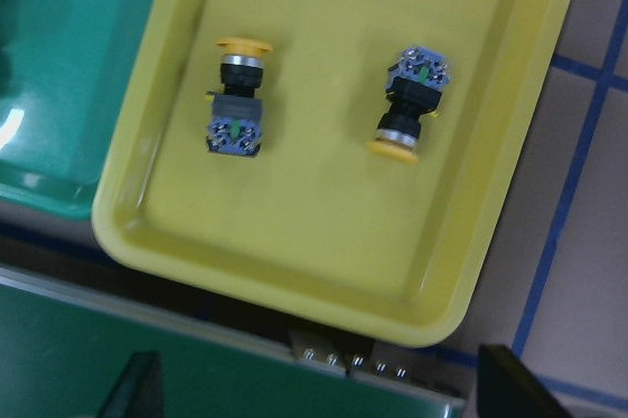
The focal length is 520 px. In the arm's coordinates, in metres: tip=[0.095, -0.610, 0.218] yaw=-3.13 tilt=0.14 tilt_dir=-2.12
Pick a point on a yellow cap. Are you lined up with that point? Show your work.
Yellow cap: at (236, 46)
Going straight down, the gripper lands at: (273, 255)
Error right in the image: about -0.023 m
Error up in the image: about 0.142 m
Image right, in the arm's axes = (cos(yaw), sin(yaw)) = (cos(-3.13), sin(-3.13)) = (-1.000, -0.012)
Image up, in the arm's axes = (-sin(yaw), cos(yaw)) = (0.012, -1.000)
Move = error right * image right + error up * image up = -0.023 * (-1.000, -0.012) + 0.142 * (0.012, -1.000) = (0.025, -0.142) m
Target = tip + move = (0.095, -0.610) + (0.025, -0.142) = (0.120, -0.752) m
Distance to move = sqrt(0.025^2 + (-0.142)^2) = 0.144 m
Lined up (within 0.02 m)? 0.144 >= 0.02, so no
